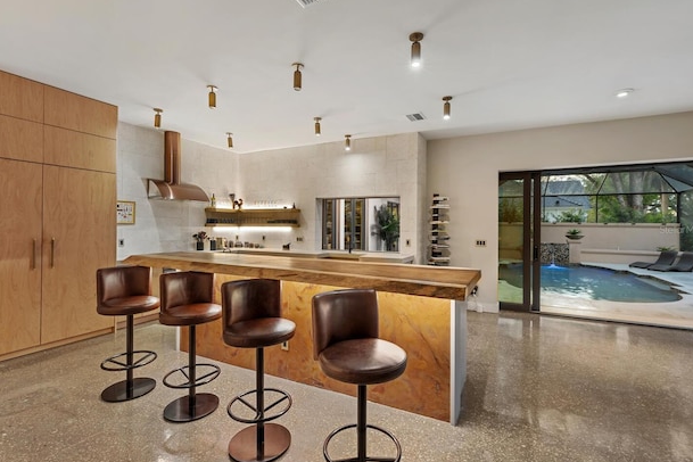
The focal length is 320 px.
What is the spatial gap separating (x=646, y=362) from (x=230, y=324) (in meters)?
4.32

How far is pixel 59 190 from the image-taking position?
3657mm

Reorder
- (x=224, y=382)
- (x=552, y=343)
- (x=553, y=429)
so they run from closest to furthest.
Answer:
1. (x=553, y=429)
2. (x=224, y=382)
3. (x=552, y=343)

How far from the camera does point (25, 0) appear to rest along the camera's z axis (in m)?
2.17

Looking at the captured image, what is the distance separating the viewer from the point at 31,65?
3113 millimetres

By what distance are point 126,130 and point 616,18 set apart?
603 cm

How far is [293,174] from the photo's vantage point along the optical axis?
6.46m

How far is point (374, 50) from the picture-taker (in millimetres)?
2841

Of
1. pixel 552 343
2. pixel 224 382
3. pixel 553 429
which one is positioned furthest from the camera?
pixel 552 343

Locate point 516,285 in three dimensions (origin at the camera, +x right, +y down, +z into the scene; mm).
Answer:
(2927, 933, 5555)

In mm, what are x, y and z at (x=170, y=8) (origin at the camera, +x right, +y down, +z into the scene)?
(-1279, -1612, 2275)

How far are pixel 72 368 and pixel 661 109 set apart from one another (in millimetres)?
7710

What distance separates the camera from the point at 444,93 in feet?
12.5

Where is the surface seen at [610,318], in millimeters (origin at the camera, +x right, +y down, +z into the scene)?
(4080, 1345, 4998)

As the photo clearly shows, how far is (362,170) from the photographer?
228 inches

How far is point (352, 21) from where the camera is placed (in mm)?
2416

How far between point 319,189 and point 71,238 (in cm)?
379

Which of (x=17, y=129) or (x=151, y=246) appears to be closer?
(x=17, y=129)

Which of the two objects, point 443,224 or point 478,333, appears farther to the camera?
point 443,224

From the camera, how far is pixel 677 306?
232 inches

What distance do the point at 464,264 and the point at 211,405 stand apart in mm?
4583

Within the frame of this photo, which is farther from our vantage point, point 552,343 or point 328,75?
point 552,343

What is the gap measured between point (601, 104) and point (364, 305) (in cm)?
441
